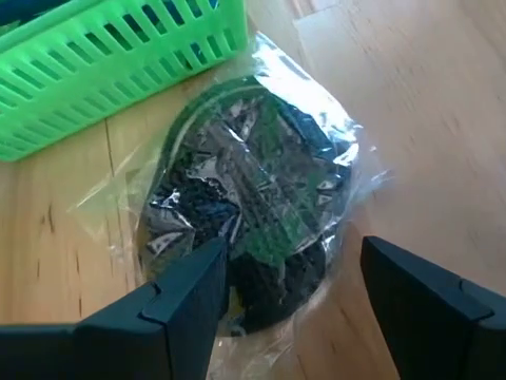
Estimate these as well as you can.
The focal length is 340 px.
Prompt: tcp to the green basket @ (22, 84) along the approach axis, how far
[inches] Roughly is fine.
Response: Still 1 in.

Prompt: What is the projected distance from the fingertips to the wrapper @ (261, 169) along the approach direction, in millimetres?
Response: Around 20 mm forward.

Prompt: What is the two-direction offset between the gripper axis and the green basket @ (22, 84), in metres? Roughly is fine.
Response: It's 0.10 m to the left and 0.05 m up.

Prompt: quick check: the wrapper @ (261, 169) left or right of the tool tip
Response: The wrapper @ (261, 169)? left.

